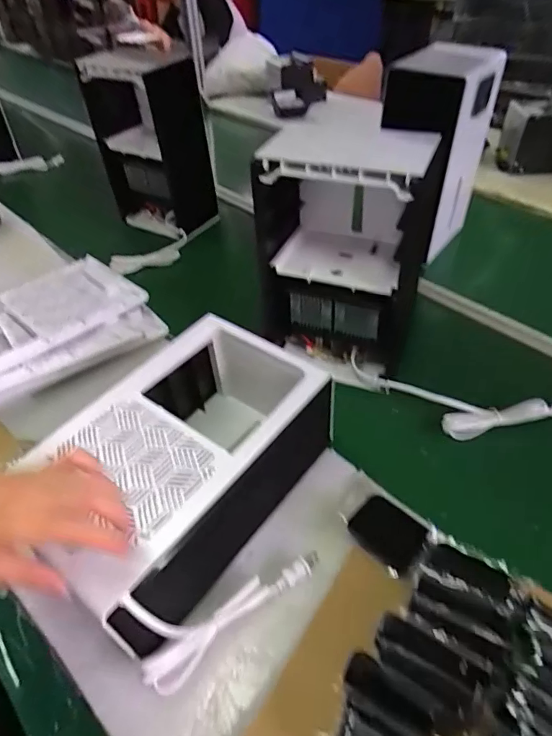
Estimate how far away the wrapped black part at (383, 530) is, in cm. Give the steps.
Edge pixels: (355, 510), (418, 558)
Actual size ~ 9.1 cm
Size in pixels = sqrt((418 - 355)**2 + (558 - 510)**2) = 79 px
Focal length ~ 490 px
Distance = focal length * actual size / size in pixels = 490 * 9.1 / 79 = 56.4 cm
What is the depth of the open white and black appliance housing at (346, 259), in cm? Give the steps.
Edge pixels: (375, 102), (375, 359)
Actual size ~ 38.2 cm
Size in pixels = 359 - 102 = 257 px
Distance = focal length * actual size / size in pixels = 490 * 38.2 / 257 = 72.8 cm
